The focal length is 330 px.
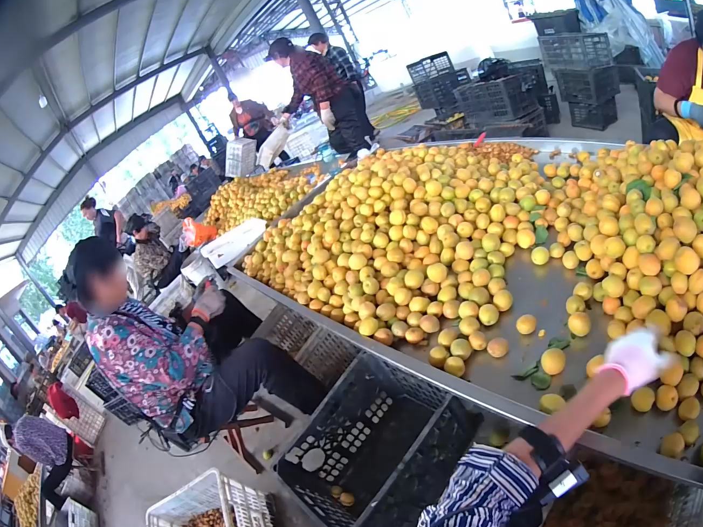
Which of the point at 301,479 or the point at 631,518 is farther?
the point at 301,479

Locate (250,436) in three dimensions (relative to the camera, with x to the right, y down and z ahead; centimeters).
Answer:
(-47.8, 73.6, 127.0)

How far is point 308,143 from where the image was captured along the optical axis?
144.23 inches

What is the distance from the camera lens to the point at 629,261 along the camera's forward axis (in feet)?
1.606

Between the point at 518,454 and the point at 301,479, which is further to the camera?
the point at 301,479

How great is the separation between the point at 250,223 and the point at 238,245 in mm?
193

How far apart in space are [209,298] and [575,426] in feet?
3.416

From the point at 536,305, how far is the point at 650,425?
1.214 feet

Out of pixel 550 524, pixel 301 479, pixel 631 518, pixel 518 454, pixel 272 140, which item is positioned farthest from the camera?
pixel 272 140

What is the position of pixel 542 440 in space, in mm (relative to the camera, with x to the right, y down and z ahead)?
(212, 203, 292)

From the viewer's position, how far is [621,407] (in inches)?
14.71

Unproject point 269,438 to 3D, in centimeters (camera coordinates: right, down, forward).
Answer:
(-38.1, 72.6, 124.4)

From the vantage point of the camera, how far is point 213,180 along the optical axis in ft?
12.065

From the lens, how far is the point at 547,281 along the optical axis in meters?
0.676

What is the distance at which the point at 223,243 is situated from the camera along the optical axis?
67.60 inches

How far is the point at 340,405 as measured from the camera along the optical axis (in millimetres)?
902

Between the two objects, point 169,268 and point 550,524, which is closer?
point 550,524

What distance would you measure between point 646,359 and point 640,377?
0.027 meters

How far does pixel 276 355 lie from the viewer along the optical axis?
2.899 ft

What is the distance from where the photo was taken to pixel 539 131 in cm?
203.8

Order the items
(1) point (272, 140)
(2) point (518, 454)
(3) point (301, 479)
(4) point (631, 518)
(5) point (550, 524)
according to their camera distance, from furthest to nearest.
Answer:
1. (1) point (272, 140)
2. (3) point (301, 479)
3. (5) point (550, 524)
4. (4) point (631, 518)
5. (2) point (518, 454)

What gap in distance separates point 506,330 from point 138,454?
2.119 metres

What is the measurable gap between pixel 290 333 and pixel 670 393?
1.381 m
